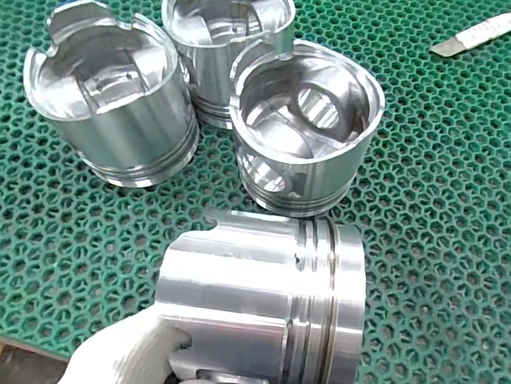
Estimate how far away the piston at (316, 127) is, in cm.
25.0
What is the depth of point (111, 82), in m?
0.215
